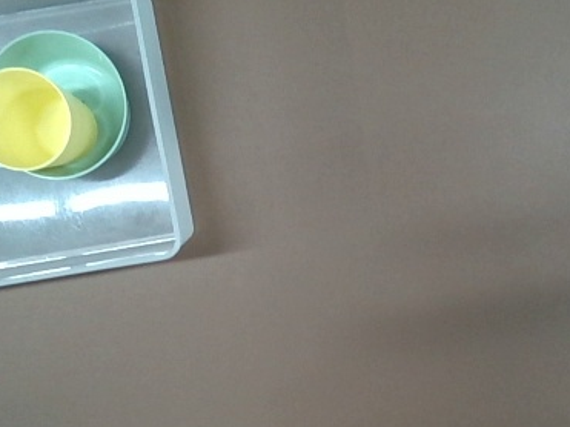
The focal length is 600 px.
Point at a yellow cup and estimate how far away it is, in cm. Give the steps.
Location: (31, 126)
Endpoints: (1, 163), (56, 85)
Apparent size = √((56 − 1)² + (163 − 85)²) = 95 px
Real size ≈ 7.8 cm
Depth = focal length × real size / apparent size = 600 × 7.8 / 95 = 49.3 cm
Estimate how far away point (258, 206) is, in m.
0.55
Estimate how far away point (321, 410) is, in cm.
56.9
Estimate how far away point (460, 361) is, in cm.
56.8
